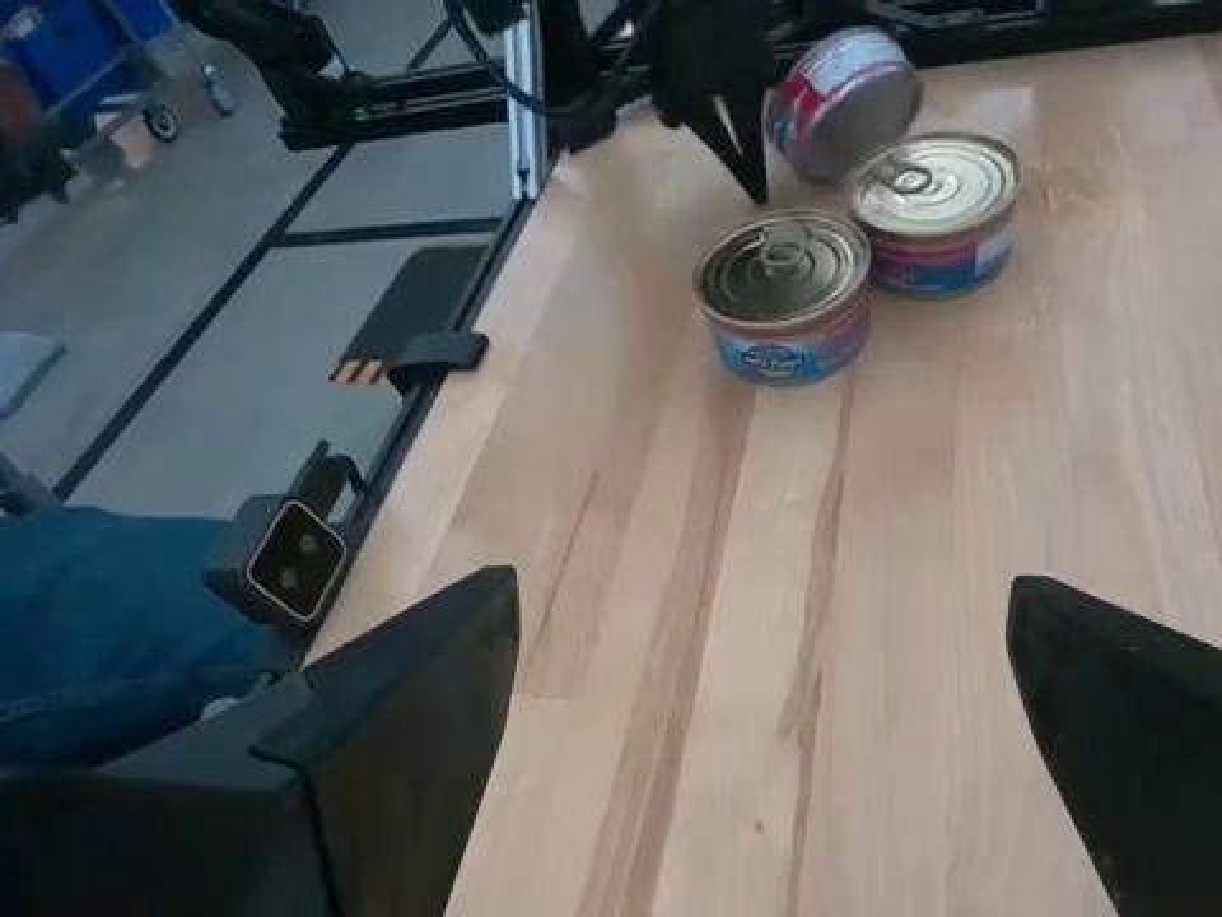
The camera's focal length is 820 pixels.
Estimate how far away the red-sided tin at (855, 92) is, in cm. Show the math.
Physical span ≈ 7.6 cm
Opposite edges: (779, 146), (906, 56)
Span in pixels = √((906 - 779)² + (146 - 56)²) = 156 px
Distance = focal length · physical span / span in pixels = 820 · 7.6 / 156 = 39.9 cm
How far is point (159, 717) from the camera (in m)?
0.677
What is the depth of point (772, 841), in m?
0.274
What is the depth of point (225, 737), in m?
0.061
